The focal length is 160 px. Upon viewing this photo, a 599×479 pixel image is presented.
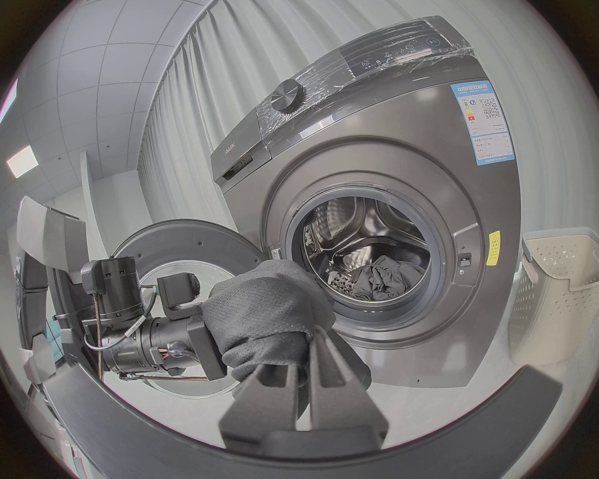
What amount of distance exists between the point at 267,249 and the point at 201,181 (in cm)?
131.0

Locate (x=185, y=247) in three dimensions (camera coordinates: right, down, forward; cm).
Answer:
(-22.9, 1.7, 28.3)

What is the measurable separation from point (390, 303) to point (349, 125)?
385 mm

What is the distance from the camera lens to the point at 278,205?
0.335 metres

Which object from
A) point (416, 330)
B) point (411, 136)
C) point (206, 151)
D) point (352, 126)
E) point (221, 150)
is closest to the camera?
point (411, 136)

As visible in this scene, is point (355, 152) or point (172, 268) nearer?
point (355, 152)

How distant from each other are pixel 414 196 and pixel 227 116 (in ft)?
4.088

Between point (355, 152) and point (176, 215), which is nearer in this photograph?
point (355, 152)

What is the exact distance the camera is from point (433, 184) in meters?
0.176

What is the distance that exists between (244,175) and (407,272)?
0.479m

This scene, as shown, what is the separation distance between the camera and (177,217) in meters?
1.881

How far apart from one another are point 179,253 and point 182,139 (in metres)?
1.660

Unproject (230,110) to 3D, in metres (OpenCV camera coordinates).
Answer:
(-0.471, -0.879, 0.870)

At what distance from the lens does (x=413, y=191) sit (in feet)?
0.644

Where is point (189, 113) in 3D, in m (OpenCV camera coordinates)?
(-1.008, -1.152, 1.057)

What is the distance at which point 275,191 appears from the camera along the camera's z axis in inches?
12.70

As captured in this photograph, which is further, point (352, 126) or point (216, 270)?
point (216, 270)

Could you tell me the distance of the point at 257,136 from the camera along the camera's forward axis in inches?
10.77

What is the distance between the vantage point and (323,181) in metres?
0.266

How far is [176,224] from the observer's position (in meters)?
0.278

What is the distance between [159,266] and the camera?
0.255 meters

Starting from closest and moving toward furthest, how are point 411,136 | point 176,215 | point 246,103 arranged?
1. point 411,136
2. point 246,103
3. point 176,215

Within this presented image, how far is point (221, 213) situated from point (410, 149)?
1.380m
